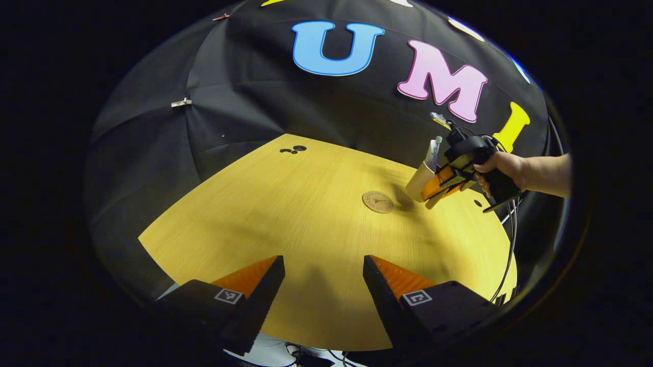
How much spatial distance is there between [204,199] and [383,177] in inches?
20.99

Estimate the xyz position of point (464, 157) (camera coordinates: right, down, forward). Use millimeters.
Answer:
(257, -63, 219)

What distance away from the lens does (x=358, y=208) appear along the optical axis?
380 mm

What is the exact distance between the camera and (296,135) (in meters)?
0.703

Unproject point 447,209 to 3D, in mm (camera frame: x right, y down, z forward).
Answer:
(413, 86, 442)

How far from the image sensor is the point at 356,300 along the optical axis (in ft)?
0.622

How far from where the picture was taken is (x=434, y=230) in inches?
13.48

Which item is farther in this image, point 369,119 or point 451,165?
point 369,119

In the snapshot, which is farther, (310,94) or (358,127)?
(358,127)

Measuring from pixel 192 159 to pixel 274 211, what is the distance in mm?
576

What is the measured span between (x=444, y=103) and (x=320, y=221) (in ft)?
2.083

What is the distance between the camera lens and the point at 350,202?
0.393 m

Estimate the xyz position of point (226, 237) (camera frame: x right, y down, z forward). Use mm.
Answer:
(-182, 103, 245)

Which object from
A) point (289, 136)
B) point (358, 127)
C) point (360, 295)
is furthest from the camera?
point (289, 136)

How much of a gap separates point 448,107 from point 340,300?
729 mm

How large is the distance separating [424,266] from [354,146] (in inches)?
22.26

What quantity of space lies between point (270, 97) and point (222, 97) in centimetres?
21.8

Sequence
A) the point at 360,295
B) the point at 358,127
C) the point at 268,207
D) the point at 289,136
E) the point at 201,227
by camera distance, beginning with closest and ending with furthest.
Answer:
the point at 360,295 → the point at 201,227 → the point at 268,207 → the point at 358,127 → the point at 289,136

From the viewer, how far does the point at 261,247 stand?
0.248 meters

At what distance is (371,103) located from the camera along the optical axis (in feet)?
1.661

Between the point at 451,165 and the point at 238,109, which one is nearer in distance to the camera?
the point at 451,165

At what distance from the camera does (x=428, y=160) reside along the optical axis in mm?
301

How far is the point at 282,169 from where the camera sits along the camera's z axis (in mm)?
466
